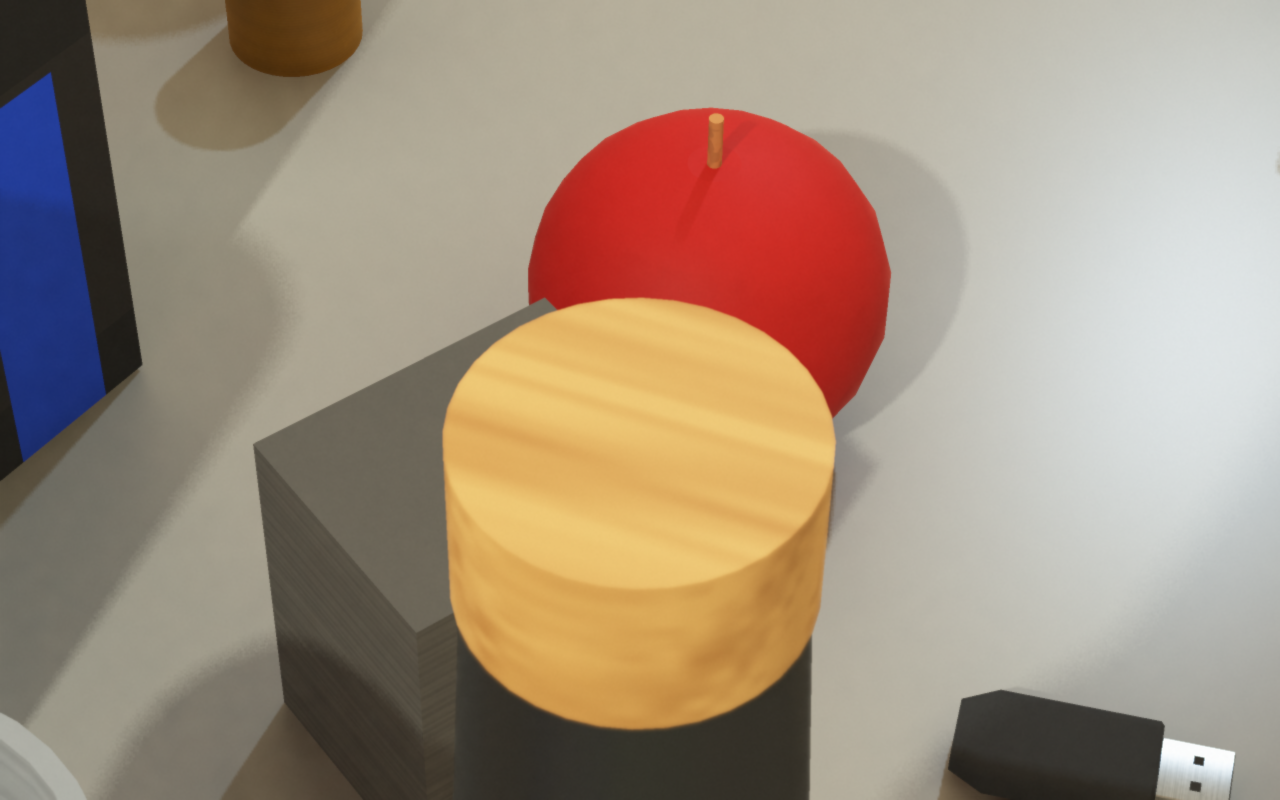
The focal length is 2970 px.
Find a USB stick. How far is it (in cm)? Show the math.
Position in the image: (1078, 753)
Edge pixels: (954, 734), (1230, 788)
Span in pixels = √((1230 - 954)² + (788 - 734)²) = 281 px
Physical span ≈ 4.5 cm
Distance = focal length × physical span / span in pixels = 2970 × 4.5 / 281 = 47.6 cm
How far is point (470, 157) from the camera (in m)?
0.59
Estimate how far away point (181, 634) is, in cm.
50.6
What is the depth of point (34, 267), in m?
0.51
